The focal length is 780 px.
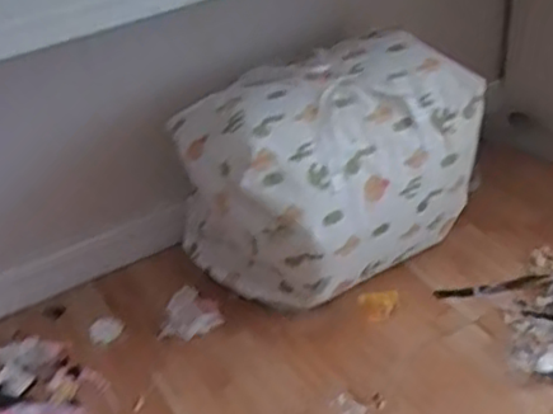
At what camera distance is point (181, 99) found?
5.524 feet

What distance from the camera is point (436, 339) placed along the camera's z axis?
4.983 feet

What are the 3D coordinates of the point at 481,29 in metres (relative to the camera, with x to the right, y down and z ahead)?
(0.541, -0.469, 2.086)

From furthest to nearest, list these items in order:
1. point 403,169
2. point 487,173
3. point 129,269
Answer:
point 487,173
point 129,269
point 403,169

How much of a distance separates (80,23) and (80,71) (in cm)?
25.9

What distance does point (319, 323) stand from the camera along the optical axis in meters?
1.587

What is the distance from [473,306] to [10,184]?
93.7 cm

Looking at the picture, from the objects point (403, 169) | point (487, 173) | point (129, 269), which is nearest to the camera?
point (403, 169)

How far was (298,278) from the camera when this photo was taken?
1.522 meters

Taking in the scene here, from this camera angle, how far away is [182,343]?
1559mm

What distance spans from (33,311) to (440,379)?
84.7 centimetres

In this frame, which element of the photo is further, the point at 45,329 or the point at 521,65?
the point at 521,65

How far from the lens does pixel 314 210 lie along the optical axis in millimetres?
1441

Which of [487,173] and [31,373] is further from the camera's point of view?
[487,173]

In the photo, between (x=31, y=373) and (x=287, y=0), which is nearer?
(x=31, y=373)

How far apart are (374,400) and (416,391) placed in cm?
7.9

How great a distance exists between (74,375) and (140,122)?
0.540m

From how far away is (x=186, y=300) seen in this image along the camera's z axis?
1637mm

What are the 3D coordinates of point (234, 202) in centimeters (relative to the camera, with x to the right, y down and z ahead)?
(-7.8, -0.8, 144.7)

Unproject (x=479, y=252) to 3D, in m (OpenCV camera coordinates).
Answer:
(0.442, 0.098, 1.714)

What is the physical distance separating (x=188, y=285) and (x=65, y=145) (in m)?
0.393

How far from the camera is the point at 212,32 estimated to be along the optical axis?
1630mm

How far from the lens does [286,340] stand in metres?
1.553
